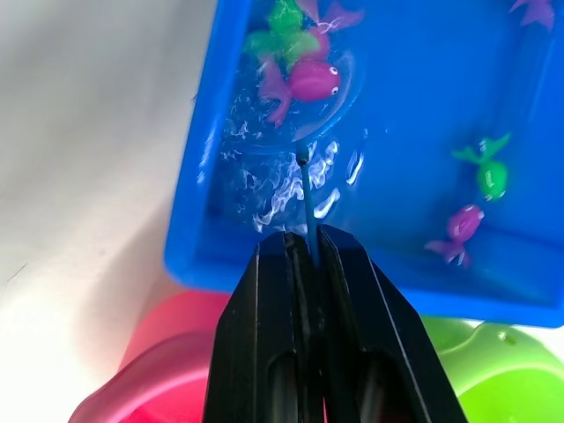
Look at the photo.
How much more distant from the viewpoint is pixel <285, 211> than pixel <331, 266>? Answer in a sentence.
Depth difference is 10.8 cm.
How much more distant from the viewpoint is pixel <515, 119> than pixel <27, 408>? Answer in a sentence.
Depth difference is 3.3 cm.
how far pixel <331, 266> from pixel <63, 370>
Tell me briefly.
Roughly 17.3 cm in a straight line.
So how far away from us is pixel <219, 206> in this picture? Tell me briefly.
Looks like 17.7 cm.
